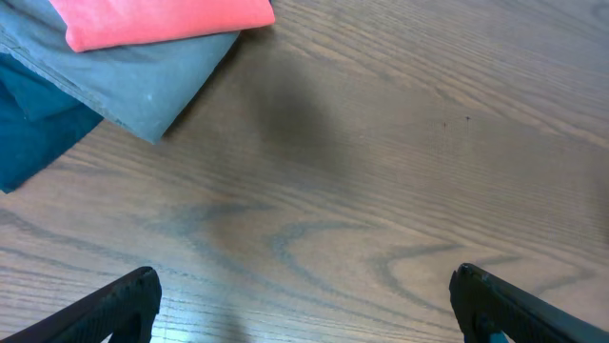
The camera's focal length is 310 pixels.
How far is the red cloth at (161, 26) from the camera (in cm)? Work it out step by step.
Real size ≈ 13.5 cm
Edge pixels: (68, 26), (262, 26)
Size in pixels = 262 − 68 = 194 px
Distance = focal length × real size ÷ size in pixels = 310 × 13.5 ÷ 194 = 21.6 cm
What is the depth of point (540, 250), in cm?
37.0
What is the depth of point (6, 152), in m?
0.253
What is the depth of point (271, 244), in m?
0.299
